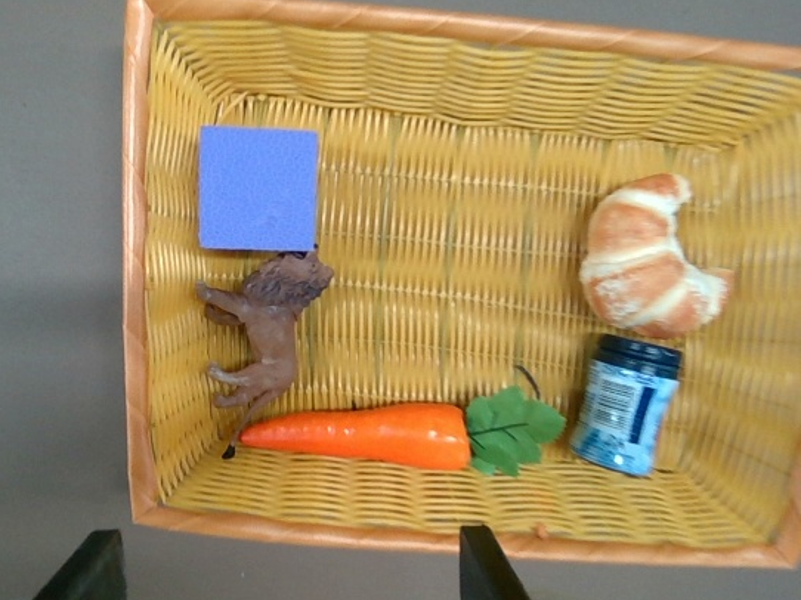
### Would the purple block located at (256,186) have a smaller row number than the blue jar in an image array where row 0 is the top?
yes

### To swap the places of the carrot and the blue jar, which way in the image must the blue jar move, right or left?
left

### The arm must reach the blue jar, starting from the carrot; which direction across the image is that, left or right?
right

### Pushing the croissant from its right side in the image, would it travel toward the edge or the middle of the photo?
the middle

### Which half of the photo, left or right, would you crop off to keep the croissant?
left

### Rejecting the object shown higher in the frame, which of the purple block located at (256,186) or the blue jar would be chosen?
the blue jar

